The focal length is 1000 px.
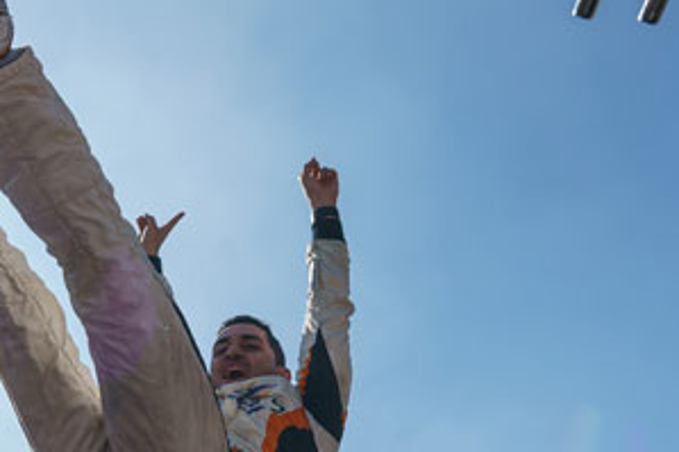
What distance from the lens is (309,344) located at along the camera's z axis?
13.5ft

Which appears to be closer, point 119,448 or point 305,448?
point 119,448

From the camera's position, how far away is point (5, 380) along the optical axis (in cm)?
281

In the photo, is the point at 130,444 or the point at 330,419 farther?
the point at 330,419

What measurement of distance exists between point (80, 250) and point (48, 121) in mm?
348

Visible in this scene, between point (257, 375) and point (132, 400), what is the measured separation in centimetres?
148

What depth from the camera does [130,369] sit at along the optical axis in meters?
2.60

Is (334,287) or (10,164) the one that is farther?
(334,287)

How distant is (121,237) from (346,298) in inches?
67.9

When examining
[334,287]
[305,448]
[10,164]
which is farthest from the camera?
[334,287]

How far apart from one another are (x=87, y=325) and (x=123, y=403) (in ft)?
0.76

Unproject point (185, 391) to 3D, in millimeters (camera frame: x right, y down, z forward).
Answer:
(-421, 451, 2675)

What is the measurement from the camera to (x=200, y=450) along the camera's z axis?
2.71 metres

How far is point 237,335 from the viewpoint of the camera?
14.0 feet

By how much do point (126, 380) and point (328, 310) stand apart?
168cm

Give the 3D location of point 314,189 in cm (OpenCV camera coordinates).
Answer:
(-12, -16, 467)

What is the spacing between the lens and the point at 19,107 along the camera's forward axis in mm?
2566

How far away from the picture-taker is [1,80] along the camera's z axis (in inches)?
101

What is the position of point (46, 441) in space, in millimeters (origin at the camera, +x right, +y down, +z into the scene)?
(-851, 624, 2784)

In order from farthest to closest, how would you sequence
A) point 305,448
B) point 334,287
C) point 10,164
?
point 334,287, point 305,448, point 10,164

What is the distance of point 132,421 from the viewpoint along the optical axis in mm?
2624

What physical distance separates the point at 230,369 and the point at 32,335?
4.67 feet

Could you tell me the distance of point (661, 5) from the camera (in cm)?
332
